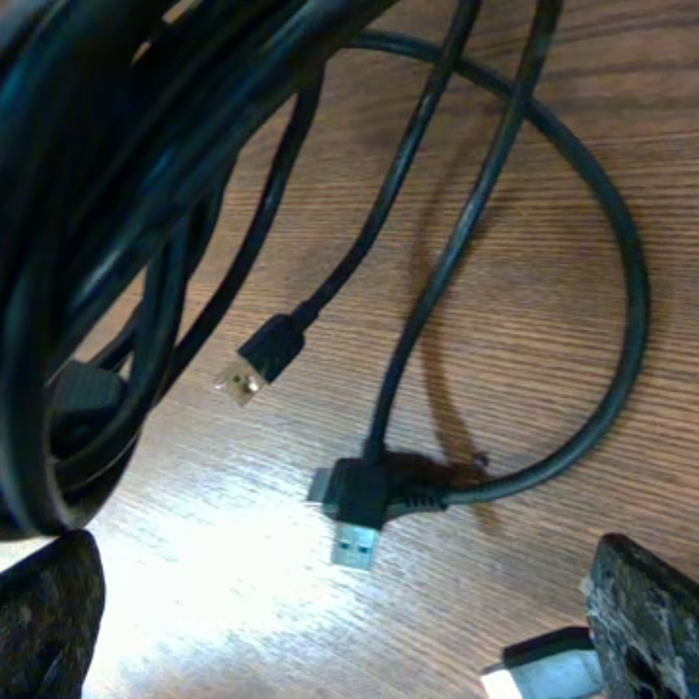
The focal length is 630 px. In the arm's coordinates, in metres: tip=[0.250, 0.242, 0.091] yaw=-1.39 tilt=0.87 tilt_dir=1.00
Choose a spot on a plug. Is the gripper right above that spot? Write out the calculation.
Plug: at (274, 346)
Going straight down, the gripper lands at: (593, 510)
Error right in the picture: about -0.088 m
Error up in the picture: about 0.049 m
Picture right, in the arm's axes = (cos(yaw), sin(yaw)) = (cos(-1.39), sin(-1.39)) = (0.180, -0.984)
Picture up, in the arm's axes = (-sin(yaw), cos(yaw)) = (0.984, 0.180)
Move = error right * picture right + error up * picture up = -0.088 * (0.180, -0.984) + 0.049 * (0.984, 0.180) = (0.032, 0.095) m
Target = tip + move = (0.250, 0.242) + (0.032, 0.095) = (0.282, 0.337) m
Length of the move = sqrt(0.032^2 + 0.095^2) = 0.100 m
Lined up (within 0.02 m)? 0.100 >= 0.02, so no
